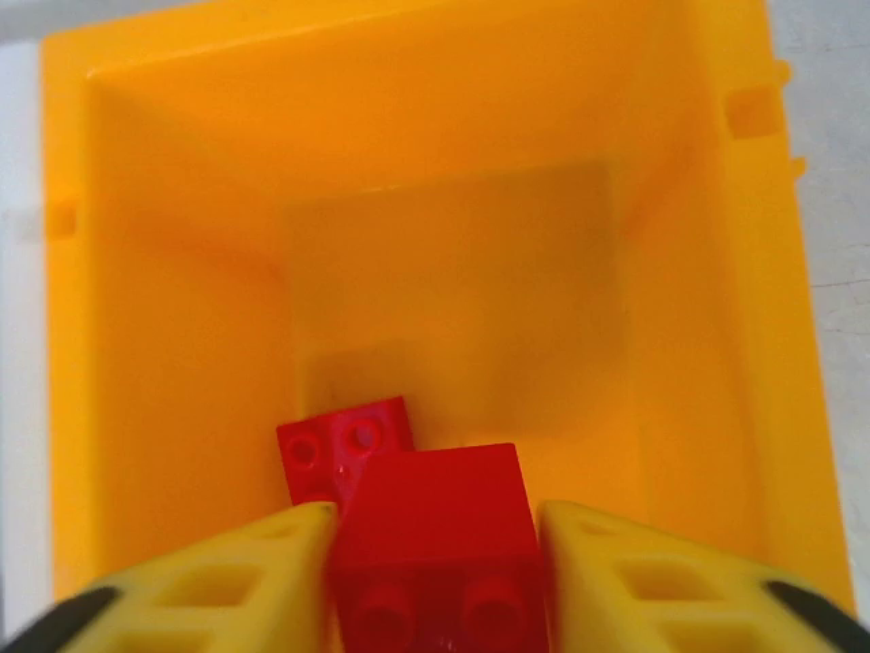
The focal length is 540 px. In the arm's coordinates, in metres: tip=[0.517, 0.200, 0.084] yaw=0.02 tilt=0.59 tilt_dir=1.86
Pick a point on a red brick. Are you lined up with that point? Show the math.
Red brick: pixel (435, 510)
Where the gripper would land: (437, 529)
Error right in the picture: about 0.001 m
Error up in the picture: about 0.004 m
Picture right, in the arm's axes = (cos(yaw), sin(yaw)) = (cos(0.02), sin(0.02)) = (1.000, 0.020)
Picture up, in the arm's axes = (-sin(yaw), cos(yaw)) = (-0.020, 1.000)
Move = error right * picture right + error up * picture up = 0.001 * (1.000, 0.020) + 0.004 * (-0.020, 1.000) = (0.001, 0.004) m
New position = tip + move = (0.517, 0.200) + (0.001, 0.004) = (0.518, 0.204) m
Distance to move = sqrt(0.001^2 + 0.004^2) = 0.004 m
Lined up (within 0.02 m)? 0.004 < 0.02, so yes
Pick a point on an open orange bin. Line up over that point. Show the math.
Open orange bin: pixel (177, 354)
Where the gripper would land: (437, 529)
Error right in the picture: about -0.062 m
Error up in the picture: about 0.032 m
Picture right, in the arm's axes = (cos(yaw), sin(yaw)) = (cos(0.02), sin(0.02)) = (1.000, 0.020)
Picture up, in the arm's axes = (-sin(yaw), cos(yaw)) = (-0.020, 1.000)
Move = error right * picture right + error up * picture up = -0.062 * (1.000, 0.020) + 0.032 * (-0.020, 1.000) = (-0.063, 0.031) m
New position = tip + move = (0.517, 0.200) + (-0.063, 0.031) = (0.454, 0.231) m
Distance to move = sqrt((-0.063)^2 + 0.031^2) = 0.070 m
Already lined up (within 0.02 m)? 0.070 >= 0.02, so no
